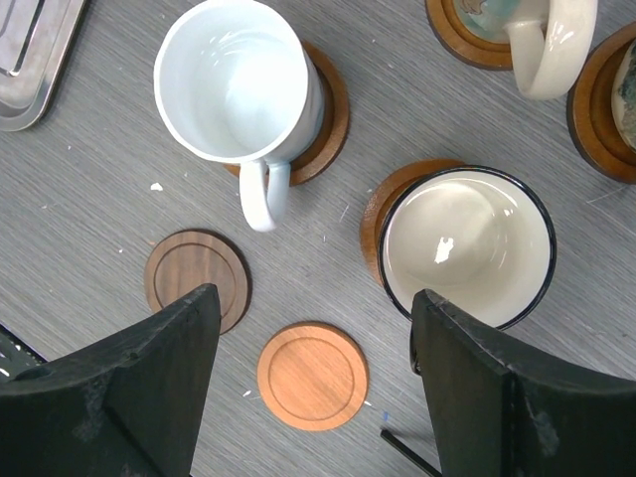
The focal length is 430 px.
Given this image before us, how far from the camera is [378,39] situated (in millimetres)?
311

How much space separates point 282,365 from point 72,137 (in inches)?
10.03

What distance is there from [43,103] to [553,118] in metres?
0.391

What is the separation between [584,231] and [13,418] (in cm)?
34.0

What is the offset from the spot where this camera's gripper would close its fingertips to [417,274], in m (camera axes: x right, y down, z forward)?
(0.072, 0.006, 0.157)

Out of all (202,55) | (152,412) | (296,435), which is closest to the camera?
(152,412)

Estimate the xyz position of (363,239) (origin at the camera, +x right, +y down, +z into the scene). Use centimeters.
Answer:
(3.4, 0.1, 32.4)

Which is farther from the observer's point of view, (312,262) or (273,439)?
(273,439)

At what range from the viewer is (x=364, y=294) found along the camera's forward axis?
13.11 inches

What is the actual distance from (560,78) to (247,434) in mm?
338

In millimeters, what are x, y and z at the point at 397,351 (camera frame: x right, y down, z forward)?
(62, 88, 334)

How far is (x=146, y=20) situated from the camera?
335 millimetres

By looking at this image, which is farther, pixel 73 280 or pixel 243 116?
pixel 73 280

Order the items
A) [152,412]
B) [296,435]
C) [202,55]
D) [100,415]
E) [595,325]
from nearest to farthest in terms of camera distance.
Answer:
[100,415] → [152,412] → [202,55] → [595,325] → [296,435]

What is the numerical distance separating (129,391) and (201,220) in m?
0.276

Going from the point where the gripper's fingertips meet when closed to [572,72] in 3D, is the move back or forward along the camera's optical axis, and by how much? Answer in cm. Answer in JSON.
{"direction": "forward", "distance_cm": 3.3}

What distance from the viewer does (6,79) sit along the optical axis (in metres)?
0.358

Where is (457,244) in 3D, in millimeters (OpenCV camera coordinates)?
(101, 5, 308)

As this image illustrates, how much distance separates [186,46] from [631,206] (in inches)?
12.29

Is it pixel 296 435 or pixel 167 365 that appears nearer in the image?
pixel 167 365

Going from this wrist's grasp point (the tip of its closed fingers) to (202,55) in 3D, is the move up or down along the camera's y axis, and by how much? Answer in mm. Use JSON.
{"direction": "up", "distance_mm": 131}

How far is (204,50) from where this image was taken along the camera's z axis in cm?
25.9

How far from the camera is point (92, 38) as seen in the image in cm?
34.3

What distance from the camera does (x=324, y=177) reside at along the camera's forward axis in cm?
32.8

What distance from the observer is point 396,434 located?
34.2 cm

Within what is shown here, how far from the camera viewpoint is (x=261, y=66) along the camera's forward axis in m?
0.308

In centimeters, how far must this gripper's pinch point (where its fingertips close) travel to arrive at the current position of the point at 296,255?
19.0
